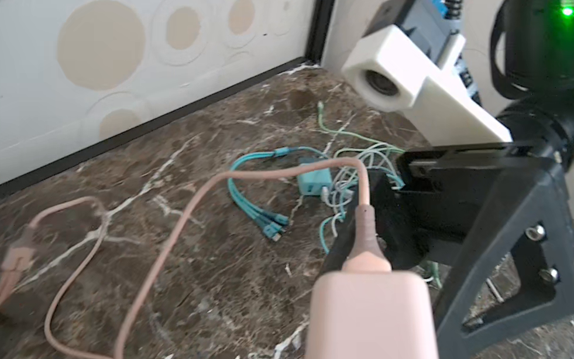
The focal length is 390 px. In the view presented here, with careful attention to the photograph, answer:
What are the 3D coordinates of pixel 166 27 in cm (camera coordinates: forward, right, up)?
(56.9, -15.4, 19.2)

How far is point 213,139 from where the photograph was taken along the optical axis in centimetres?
58.3

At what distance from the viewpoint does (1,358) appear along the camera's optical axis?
36.2 centimetres

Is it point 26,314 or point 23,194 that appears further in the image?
point 23,194

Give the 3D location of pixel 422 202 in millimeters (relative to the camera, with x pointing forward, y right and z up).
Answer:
(230, 83, -13)

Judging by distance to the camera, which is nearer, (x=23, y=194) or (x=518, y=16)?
(x=518, y=16)

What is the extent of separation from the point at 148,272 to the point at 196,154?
174mm

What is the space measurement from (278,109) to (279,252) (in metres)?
0.269

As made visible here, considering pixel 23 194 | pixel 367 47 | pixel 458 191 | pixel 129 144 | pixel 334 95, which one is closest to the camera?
pixel 367 47

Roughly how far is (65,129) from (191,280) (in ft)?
0.823

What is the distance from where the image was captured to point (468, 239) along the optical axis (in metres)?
0.154

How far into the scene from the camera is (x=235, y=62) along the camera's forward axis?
27.88 inches

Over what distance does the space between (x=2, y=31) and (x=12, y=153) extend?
0.127m

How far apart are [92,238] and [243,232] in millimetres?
146

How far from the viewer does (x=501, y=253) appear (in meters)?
0.145

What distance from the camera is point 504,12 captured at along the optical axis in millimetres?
211

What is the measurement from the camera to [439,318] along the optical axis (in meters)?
0.144

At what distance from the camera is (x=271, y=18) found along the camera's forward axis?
0.715 m

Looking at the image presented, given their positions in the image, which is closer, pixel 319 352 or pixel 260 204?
pixel 319 352

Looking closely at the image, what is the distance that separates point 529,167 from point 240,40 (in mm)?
602

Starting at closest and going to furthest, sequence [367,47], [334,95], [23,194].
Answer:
[367,47] < [23,194] < [334,95]

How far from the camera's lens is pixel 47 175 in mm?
498

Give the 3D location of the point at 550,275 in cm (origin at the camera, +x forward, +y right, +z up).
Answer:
(15.2, 11.4, -4.0)
